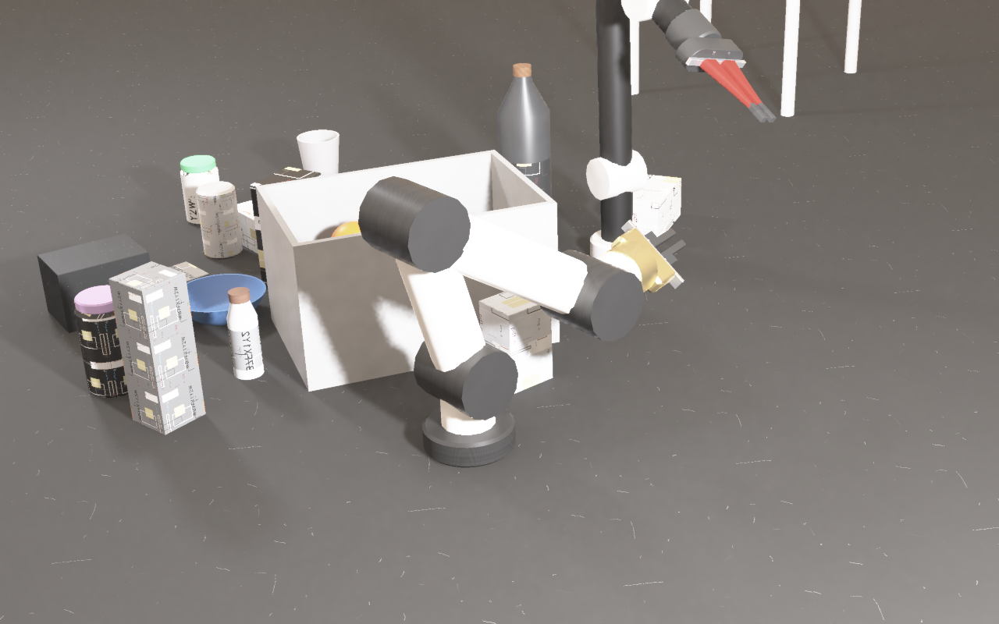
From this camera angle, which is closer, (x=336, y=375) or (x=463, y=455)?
(x=463, y=455)

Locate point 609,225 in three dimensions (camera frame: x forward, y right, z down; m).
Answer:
(2.301, 0.181, -0.143)

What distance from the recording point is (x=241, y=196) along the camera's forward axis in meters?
2.685

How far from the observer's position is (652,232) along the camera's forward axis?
1.902m

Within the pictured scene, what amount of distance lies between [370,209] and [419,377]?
252 millimetres

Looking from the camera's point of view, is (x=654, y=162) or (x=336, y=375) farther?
(x=654, y=162)

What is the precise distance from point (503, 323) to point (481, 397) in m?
0.191

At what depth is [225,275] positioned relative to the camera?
2235 millimetres

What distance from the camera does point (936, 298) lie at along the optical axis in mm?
2149

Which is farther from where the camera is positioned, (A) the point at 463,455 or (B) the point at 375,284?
(B) the point at 375,284

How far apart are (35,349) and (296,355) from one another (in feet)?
1.400

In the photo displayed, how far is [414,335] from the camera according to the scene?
197.4cm

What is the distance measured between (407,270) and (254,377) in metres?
0.458

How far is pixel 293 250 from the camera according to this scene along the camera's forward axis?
6.111ft

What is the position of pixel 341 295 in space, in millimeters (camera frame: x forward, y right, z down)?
(1910, -217, -23)

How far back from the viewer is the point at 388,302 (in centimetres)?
193.9

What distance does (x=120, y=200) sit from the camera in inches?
105.95
